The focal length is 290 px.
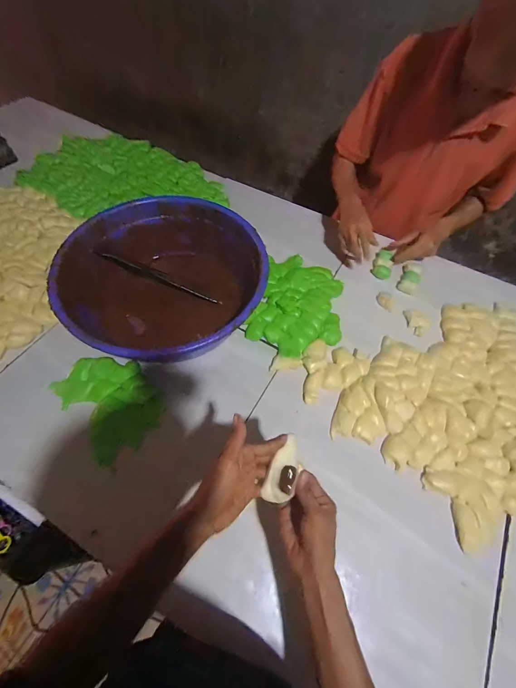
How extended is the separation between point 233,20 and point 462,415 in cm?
133.2

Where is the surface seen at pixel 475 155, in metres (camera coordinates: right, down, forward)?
(0.516, -0.447, 0.682)

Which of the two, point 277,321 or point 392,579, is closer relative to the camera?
point 392,579

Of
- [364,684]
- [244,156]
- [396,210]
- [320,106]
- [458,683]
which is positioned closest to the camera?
[364,684]

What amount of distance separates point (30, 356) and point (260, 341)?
21.16 inches

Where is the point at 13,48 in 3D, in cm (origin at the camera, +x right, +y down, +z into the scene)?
(-89.4, -108.3, 105.5)

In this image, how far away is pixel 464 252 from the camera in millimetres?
1089

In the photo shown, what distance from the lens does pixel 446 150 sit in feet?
2.278

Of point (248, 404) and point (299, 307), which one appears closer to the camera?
point (248, 404)

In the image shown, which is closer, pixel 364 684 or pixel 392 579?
pixel 364 684

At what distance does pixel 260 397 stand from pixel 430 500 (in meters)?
0.365

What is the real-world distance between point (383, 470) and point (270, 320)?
39.4 cm

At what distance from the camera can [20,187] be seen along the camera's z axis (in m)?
0.883

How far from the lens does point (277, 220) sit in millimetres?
750

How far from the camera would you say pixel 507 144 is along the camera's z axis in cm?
64.5

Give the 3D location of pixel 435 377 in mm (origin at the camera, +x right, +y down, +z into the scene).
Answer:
(385, 72, 624)

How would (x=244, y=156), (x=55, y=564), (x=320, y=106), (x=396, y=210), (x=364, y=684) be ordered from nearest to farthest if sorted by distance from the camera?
(x=364, y=684) < (x=55, y=564) < (x=396, y=210) < (x=320, y=106) < (x=244, y=156)

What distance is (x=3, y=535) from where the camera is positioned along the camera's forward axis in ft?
1.990

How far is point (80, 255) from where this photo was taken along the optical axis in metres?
0.626

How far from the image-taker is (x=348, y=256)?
807 millimetres

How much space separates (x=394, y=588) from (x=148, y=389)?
0.559 meters

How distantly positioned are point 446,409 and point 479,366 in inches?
5.61

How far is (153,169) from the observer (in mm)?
981
